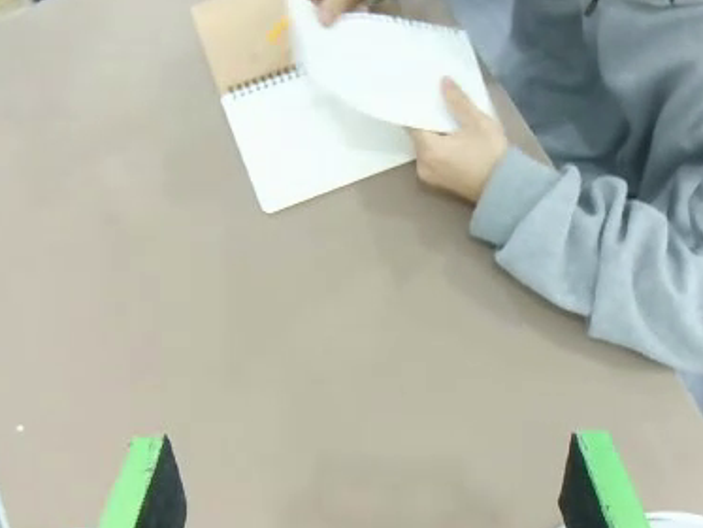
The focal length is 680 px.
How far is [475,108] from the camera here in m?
0.588

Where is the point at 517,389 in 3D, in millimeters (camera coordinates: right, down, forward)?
(138, 105, 556)

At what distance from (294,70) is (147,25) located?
0.190 meters

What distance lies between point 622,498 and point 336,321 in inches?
19.02

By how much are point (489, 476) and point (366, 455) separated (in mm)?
101

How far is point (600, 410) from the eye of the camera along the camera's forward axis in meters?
0.546

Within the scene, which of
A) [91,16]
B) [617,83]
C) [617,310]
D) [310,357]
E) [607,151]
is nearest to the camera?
[617,310]

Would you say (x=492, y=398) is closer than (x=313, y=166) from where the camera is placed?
Yes

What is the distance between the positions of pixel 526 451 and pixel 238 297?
0.279 metres

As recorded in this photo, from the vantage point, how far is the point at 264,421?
55.5cm

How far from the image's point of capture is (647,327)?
0.526 meters

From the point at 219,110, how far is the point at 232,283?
0.186m

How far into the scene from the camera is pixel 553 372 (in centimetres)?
56.0

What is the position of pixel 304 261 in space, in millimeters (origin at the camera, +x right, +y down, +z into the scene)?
(-42, -3, 607)

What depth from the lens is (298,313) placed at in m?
0.588

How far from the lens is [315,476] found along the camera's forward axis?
537 mm

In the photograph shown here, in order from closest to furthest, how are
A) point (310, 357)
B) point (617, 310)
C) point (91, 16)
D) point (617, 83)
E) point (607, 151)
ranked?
point (617, 310)
point (310, 357)
point (617, 83)
point (91, 16)
point (607, 151)

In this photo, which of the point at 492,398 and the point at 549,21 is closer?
the point at 492,398

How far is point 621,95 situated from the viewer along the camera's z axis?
25.22 inches

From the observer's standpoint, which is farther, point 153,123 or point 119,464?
point 153,123

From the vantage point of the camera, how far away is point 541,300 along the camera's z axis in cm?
58.5

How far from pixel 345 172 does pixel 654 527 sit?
0.408 m

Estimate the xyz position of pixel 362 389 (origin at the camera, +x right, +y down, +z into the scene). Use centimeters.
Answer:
(0.8, 10.3, 56.2)
